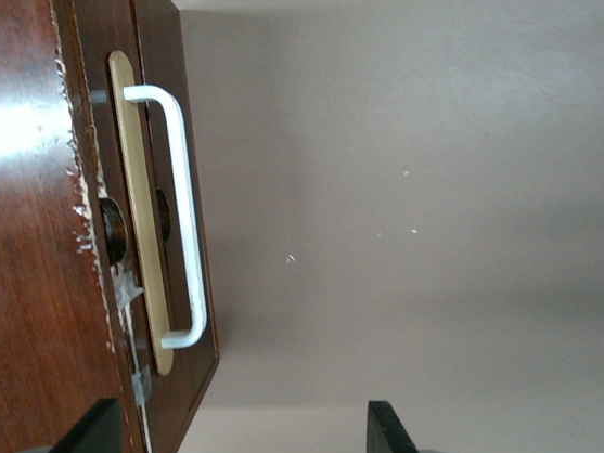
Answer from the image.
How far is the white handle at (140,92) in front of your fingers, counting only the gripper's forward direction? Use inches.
The remaining forward travel before the fingers are even with the white handle at (140,92) is 3.6 in.
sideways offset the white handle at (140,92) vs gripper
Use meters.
Lining my fingers up with the white handle at (140,92) takes a sideways move of 0.065 m left.
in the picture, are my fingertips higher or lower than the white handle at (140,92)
In the picture, the fingertips appear lower than the white handle at (140,92).
